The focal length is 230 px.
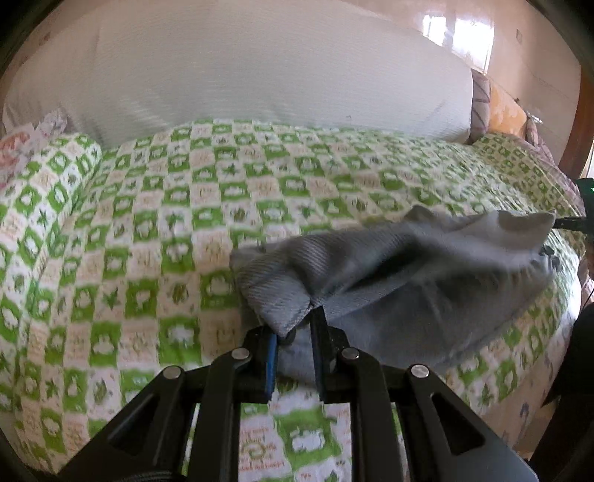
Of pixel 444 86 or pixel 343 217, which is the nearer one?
pixel 343 217

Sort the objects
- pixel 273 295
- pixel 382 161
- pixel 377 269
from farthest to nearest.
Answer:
1. pixel 382 161
2. pixel 377 269
3. pixel 273 295

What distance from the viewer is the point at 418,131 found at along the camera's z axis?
51.9cm

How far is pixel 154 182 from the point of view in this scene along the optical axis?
0.887ft

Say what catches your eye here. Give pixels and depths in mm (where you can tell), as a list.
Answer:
- large white striped pillow [238,71]: 314 mm
- grey pants [390,282]
- green-and-white checked bedspread [149,230]: 219 mm

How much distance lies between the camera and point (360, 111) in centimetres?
44.3

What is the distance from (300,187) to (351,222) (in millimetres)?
83

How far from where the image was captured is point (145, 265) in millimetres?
193

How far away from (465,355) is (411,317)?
0.068 metres

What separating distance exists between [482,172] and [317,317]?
1.784 ft

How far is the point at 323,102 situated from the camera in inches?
16.17

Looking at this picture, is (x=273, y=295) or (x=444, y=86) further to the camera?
(x=444, y=86)

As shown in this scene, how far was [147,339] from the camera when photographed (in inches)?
5.80

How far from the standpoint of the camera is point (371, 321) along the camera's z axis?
0.505 feet

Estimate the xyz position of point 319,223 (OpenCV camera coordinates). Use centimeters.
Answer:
(2.8, -2.9, 25.9)

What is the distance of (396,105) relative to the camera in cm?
44.9

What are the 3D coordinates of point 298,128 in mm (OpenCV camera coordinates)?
(7, -243, 415)

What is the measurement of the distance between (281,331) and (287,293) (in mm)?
20
